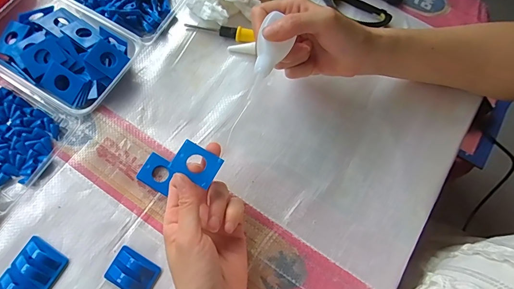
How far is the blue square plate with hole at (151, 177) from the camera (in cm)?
35.6
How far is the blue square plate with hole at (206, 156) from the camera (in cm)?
30.3
